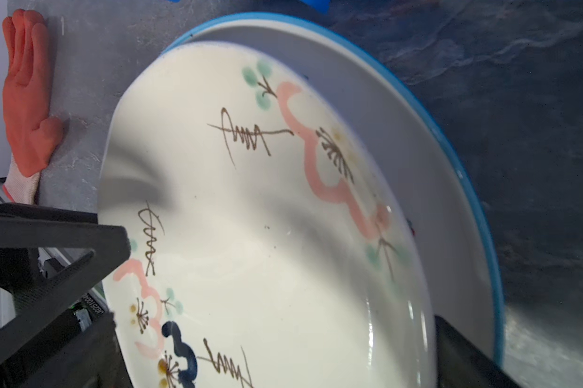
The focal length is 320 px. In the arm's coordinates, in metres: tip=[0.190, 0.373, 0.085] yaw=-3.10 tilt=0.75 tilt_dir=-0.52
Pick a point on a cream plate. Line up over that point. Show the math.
Cream plate: at (267, 296)
Going straight down, the gripper lands at: (323, 283)
Error right in the image ~ -0.031 m
Error up in the image ~ -0.017 m
Image right, in the arm's axes = (cos(yaw), sin(yaw)) = (cos(-3.10), sin(-3.10)) = (-0.999, -0.042)
Image up, in the arm's axes = (-sin(yaw), cos(yaw)) = (0.042, -0.999)
Move = error right * image right + error up * image up = -0.031 * (-0.999, -0.042) + (-0.017) * (0.042, -0.999) = (0.030, 0.018) m
Target = tip + move = (0.190, 0.373) + (0.030, 0.018) = (0.220, 0.391) m
Distance to move = sqrt(0.030**2 + 0.018**2) = 0.035 m
Lined up already (within 0.02 m)? 0.035 >= 0.02, so no
